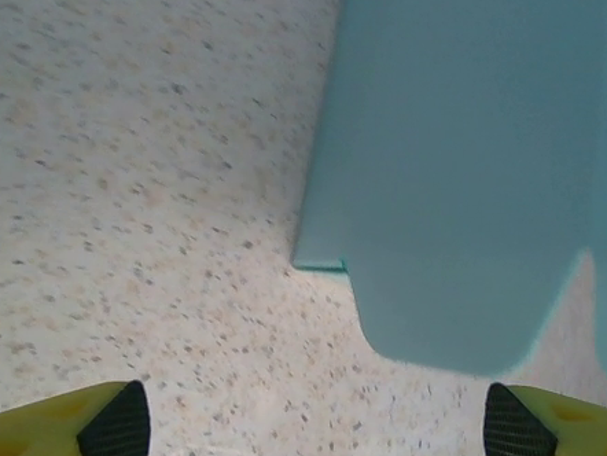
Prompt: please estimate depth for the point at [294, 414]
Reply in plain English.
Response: Roughly 251mm from the viewpoint.

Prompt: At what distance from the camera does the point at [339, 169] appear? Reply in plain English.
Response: It's 244mm away.

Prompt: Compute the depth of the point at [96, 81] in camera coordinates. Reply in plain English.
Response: Its depth is about 208mm.

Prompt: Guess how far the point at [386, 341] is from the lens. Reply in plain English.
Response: Approximately 194mm.

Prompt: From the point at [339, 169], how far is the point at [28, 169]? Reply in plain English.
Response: It comes to 127mm.

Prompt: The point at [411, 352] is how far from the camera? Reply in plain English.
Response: About 183mm from the camera.

